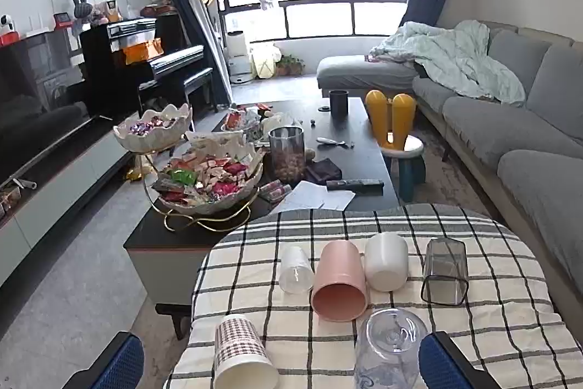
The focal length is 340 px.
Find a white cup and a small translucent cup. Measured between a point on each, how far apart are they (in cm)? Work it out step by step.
White cup: at (387, 262), depth ≈ 45.0 cm
Small translucent cup: at (296, 270), depth ≈ 47.5 cm
Offset in the image plane ≈ 12.5 cm
Depth offset = 47.5 − 45.0 = 2.5 cm
Straight-line distance = √(offset in the image plane² + depth offset²) = √(12.5² + 2.5²) = 12.7 cm
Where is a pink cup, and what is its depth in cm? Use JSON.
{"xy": [339, 281], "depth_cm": 41.0}
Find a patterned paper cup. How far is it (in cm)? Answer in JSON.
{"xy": [242, 359], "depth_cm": 33.9}
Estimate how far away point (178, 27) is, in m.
2.843
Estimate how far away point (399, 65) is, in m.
2.239
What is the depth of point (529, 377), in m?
0.322
